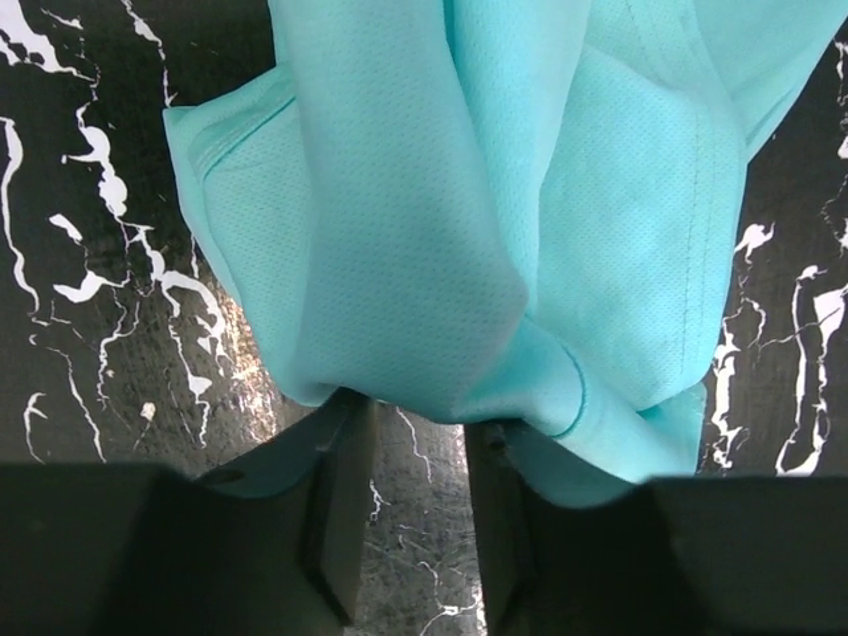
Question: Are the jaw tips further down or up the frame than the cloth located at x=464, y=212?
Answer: Down.

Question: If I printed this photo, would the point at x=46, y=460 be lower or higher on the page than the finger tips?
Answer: Lower.

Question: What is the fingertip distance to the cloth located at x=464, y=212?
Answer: About 6.3 centimetres.

